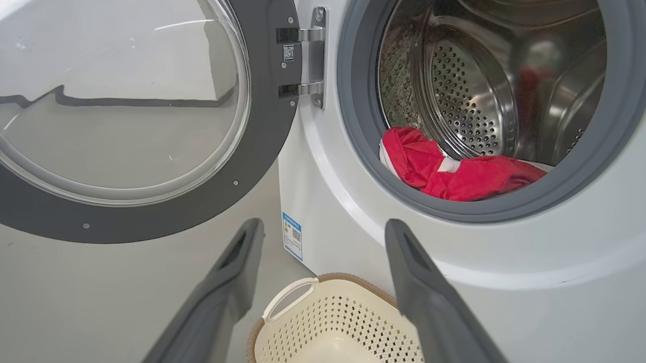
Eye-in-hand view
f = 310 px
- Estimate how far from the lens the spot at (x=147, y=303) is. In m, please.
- 0.60 meters
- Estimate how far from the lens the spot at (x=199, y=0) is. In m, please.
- 0.34 meters
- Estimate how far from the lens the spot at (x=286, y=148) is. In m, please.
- 0.57 meters
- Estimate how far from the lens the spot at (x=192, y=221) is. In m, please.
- 0.45 meters
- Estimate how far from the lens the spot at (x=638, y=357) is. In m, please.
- 0.27 meters
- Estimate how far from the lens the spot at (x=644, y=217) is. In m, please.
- 0.25 meters
